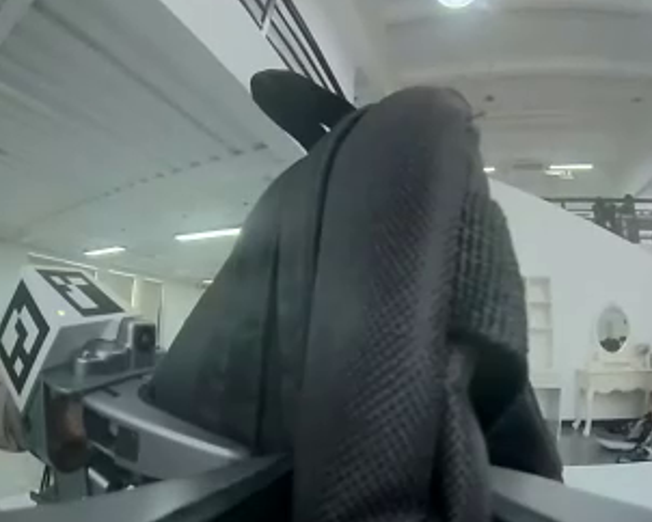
Along the camera's viewing axis, the spot at [545, 268] is 3.4 metres out.
The photo places the spot at [409, 20] at a depth of 4.5 metres.
The spot at [571, 229] has a depth from the camera of 3.5 metres.
Straight-line distance, the spot at [525, 117] to the spot at [571, 229]: 3.9 metres.
By my estimate, the spot at [143, 272] is 6.4 metres from the camera.
